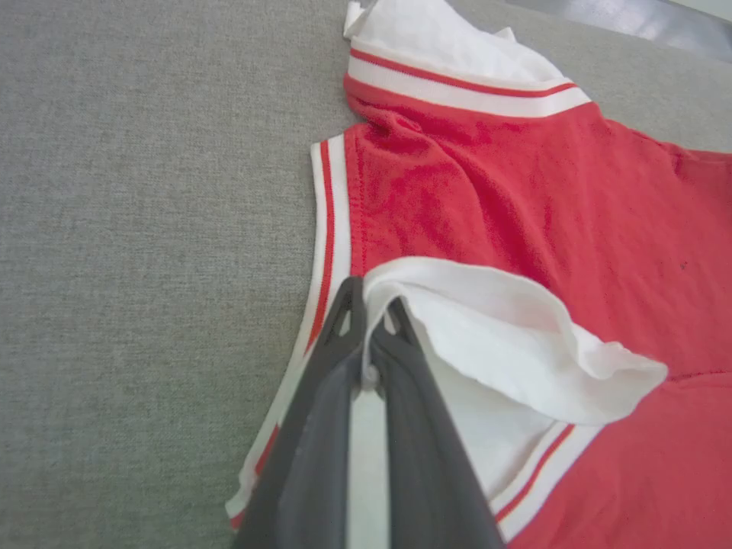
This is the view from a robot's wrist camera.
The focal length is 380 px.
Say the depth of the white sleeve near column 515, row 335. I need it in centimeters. 13.0
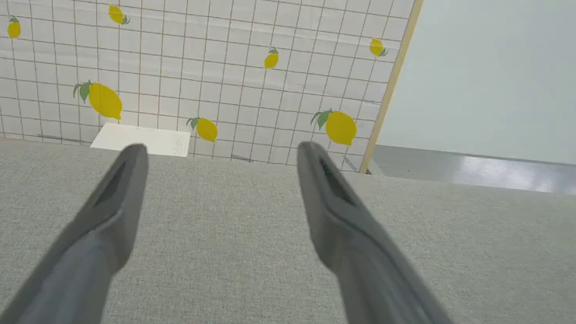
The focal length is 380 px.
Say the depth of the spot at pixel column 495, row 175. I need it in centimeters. 144.9
